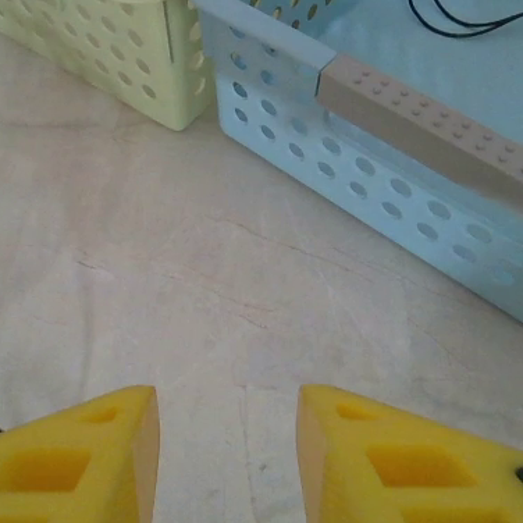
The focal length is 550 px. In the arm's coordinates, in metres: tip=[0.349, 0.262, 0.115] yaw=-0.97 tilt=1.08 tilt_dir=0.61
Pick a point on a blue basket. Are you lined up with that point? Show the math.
Blue basket: pixel (448, 143)
Where the gripper would land if lowered straight down: (230, 498)
Gap right in the picture ≈ 0.060 m
Gap up in the picture ≈ 0.073 m
Picture right, in the arm's axes = (cos(yaw), sin(yaw)) = (cos(-0.97), sin(-0.97)) = (0.565, -0.825)
Picture up, in the arm's axes = (-sin(yaw), cos(yaw)) = (0.825, 0.565)
Move = gap right × picture right + gap up × picture up = 0.060 × (0.565, -0.825) + 0.073 × (0.825, 0.565) = (0.094, -0.008) m
Goal = tip + move = (0.349, 0.262) + (0.094, -0.008) = (0.443, 0.254) m
Distance to move = √(0.094² + (-0.008)²) = 0.094 m
Lined up (within 0.02 m)? 0.094 ≥ 0.02, so no
